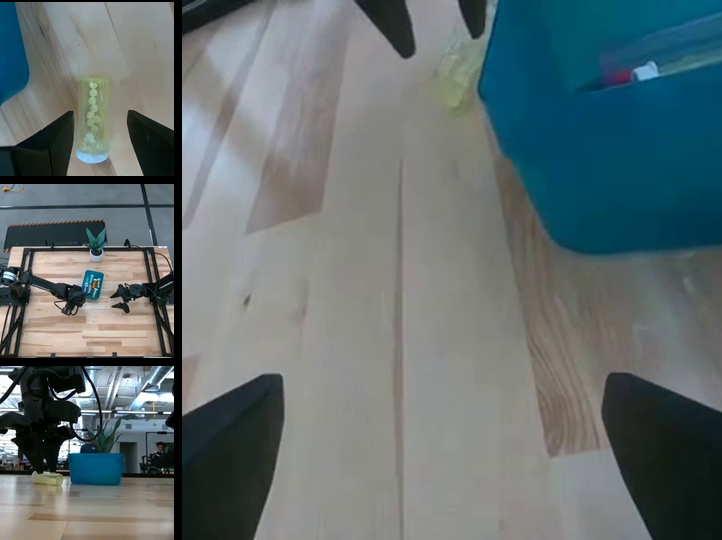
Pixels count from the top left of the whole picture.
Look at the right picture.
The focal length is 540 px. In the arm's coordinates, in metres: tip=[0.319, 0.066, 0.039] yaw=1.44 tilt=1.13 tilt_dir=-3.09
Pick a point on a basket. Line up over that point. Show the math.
Basket: at (691, 150)
Going straight down, the gripper lands at: (506, 498)
Error right in the picture ≈ 0.070 m
Error up in the picture ≈ 0.068 m
Picture right, in the arm's axes = (cos(yaw), sin(yaw)) = (cos(1.44), sin(1.44)) = (0.130, 0.991)
Picture up, in the arm's axes = (-sin(yaw), cos(yaw)) = (-0.991, 0.130)
Move = error right × picture right + error up × picture up = 0.070 × (0.130, 0.991) + 0.068 × (-0.991, 0.130) = (-0.058, 0.078) m
New position = tip + move = (0.319, 0.066) + (-0.058, 0.078) = (0.261, 0.144) m
Distance to move = √((-0.058)² + 0.078²) = 0.097 m
Lined up to begin with (within 0.02 m)? 0.097 ≥ 0.02, so no
